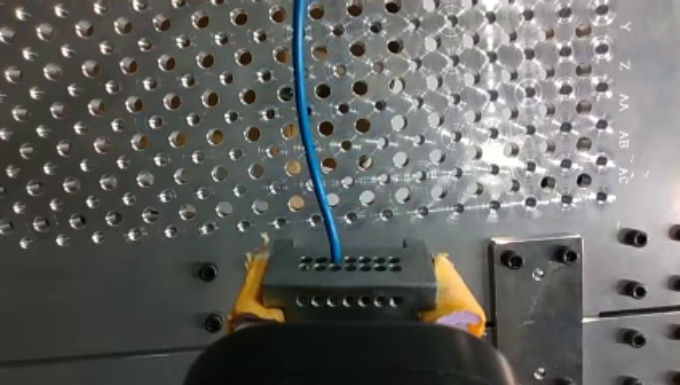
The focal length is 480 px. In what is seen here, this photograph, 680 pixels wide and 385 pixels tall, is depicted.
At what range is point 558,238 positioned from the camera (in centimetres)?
26.9

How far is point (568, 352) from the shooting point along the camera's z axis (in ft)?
0.915

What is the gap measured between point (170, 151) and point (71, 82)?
6.1 cm

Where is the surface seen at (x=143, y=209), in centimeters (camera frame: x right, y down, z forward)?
(-10.9, 0.2, 26.6)

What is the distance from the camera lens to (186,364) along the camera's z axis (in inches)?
11.04

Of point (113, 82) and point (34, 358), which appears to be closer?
point (113, 82)

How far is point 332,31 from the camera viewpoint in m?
0.254

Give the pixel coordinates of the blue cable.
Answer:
(307,121)

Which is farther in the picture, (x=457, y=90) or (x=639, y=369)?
(x=639, y=369)

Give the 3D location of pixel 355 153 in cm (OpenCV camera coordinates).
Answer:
(0.7, -2.9, 26.4)

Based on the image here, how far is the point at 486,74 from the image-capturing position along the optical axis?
259 millimetres

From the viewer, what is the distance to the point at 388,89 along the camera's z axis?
259 mm

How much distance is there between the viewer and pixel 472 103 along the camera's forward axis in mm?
261

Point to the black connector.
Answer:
(348, 268)

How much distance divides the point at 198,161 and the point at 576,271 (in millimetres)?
219

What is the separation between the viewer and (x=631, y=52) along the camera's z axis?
259mm

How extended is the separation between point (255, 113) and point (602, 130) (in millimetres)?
189

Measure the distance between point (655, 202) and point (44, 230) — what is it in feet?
1.116
